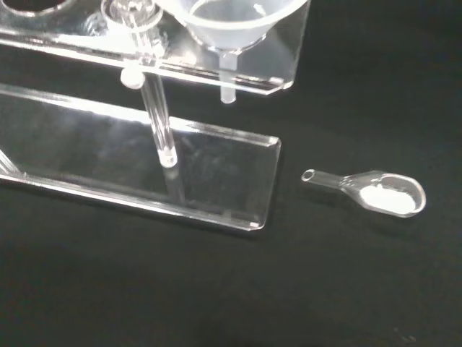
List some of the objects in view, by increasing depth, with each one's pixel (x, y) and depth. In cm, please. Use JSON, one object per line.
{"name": "glass weighing funnel", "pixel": [227, 28], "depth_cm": 20.6}
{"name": "glass weighing funnel", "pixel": [401, 196], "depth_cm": 39.2}
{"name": "white powder", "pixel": [379, 197], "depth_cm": 39.3}
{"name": "clear acrylic rack", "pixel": [151, 160], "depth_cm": 41.5}

